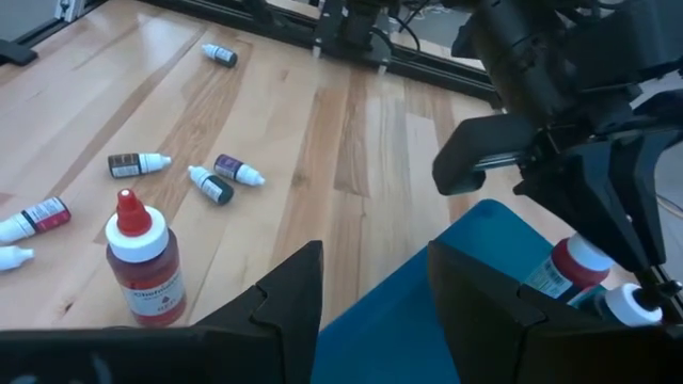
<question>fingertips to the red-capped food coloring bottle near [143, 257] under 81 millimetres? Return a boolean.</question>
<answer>False</answer>
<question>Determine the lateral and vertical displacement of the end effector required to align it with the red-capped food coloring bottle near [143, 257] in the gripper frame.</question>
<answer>Left 112 millimetres, down 37 millimetres</answer>
